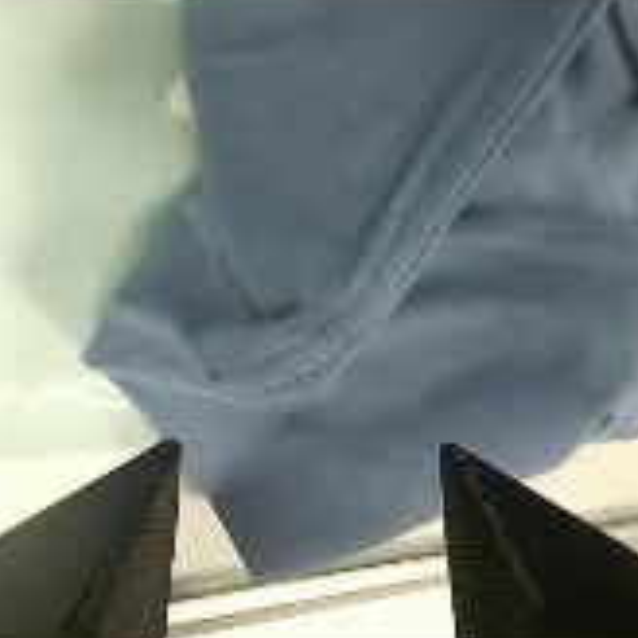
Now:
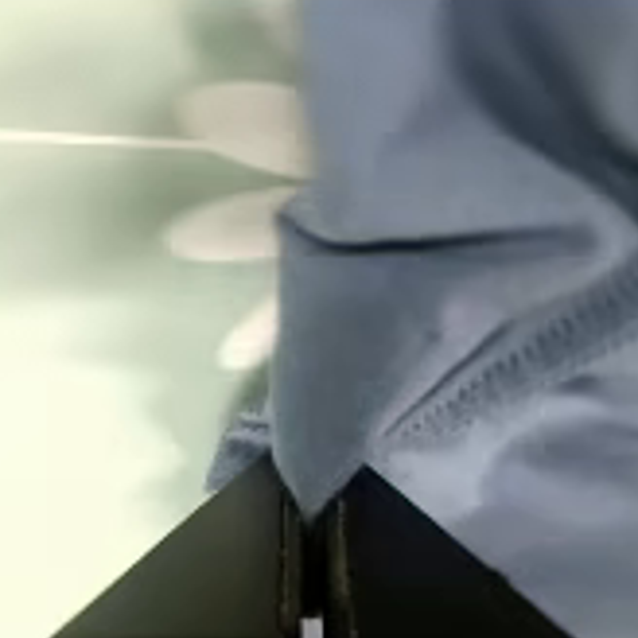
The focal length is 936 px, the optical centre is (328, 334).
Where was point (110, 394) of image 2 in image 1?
[67, 125]
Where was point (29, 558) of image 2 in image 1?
out of view
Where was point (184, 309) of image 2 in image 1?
[134, 40]
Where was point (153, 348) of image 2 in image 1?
[106, 79]
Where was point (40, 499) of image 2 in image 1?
[0, 238]
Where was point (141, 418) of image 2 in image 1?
[95, 156]
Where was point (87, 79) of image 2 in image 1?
out of view
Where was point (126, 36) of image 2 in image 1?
out of view
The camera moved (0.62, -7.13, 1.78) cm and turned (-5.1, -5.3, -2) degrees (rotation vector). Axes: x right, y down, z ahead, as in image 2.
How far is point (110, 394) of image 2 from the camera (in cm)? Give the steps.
In image 1: (67, 125)
Lens distortion: small
Corrected for the turn = (67, 125) rotated by (5.1, 5.3, 2) degrees = (162, 33)
Disparity in y = 33 - 394 = -361 px
Pixels from centre = 33 - 334 = -301 px
Depth = (focal length × move down - pixels from centre × move ahead) / disparity = (936 × (-7.13) - (-301) × 1.78) / (-361) = (-6673.68 - (-535.78)) / (-361) = -6137.9 / (-361) = 17.0 cm
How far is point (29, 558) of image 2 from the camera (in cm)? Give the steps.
In image 1: out of view, so can't triangulate
Estimated depth ≈ 18.8 cm
